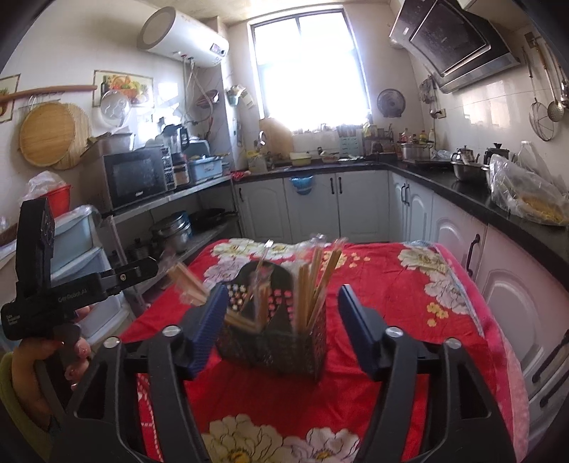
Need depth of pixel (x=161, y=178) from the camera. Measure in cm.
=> 104.1 cm.
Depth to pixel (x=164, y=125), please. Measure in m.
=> 1.398 m.
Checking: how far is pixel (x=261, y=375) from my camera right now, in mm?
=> 281 mm.
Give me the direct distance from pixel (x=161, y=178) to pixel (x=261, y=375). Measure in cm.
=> 111.9 cm.
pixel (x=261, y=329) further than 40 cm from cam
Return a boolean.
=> False
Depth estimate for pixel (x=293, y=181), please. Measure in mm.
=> 1571 mm.
